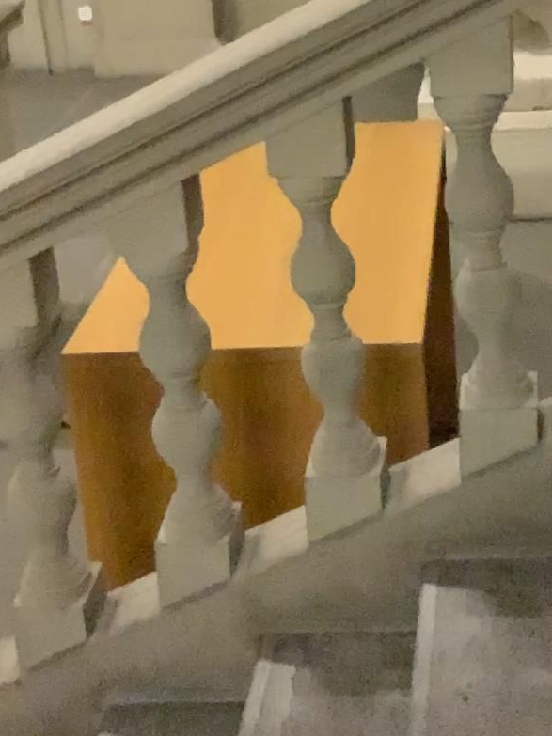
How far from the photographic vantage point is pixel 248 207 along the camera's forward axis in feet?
11.9

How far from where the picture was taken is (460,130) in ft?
7.77

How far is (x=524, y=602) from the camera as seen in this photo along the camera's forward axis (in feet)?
8.27

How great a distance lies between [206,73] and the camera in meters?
2.41

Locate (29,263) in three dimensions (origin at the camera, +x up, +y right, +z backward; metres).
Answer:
(0.18, -0.41, -2.57)

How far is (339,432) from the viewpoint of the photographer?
268cm

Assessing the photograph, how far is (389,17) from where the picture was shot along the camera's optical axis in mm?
2246

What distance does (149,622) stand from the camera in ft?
9.29

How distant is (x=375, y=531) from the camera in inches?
105

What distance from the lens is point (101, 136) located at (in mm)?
2443
